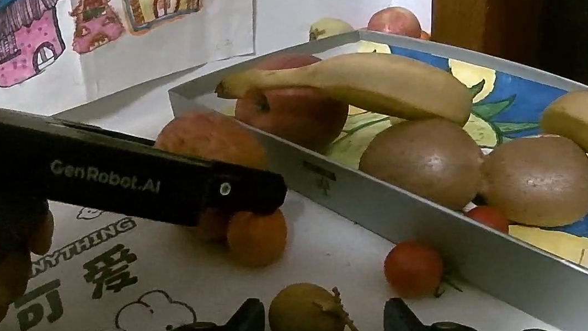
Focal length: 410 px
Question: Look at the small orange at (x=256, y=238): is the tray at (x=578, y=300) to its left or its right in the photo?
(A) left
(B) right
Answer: B

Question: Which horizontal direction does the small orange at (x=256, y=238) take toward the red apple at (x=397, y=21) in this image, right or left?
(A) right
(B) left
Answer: A

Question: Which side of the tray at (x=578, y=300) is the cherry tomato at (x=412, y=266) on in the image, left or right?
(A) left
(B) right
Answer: A

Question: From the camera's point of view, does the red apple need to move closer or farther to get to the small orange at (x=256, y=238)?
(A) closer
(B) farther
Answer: A

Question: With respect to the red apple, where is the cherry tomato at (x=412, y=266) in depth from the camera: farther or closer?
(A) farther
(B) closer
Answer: B

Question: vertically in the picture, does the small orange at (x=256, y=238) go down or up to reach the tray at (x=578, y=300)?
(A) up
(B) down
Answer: B

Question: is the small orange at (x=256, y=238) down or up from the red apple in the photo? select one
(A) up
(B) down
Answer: B

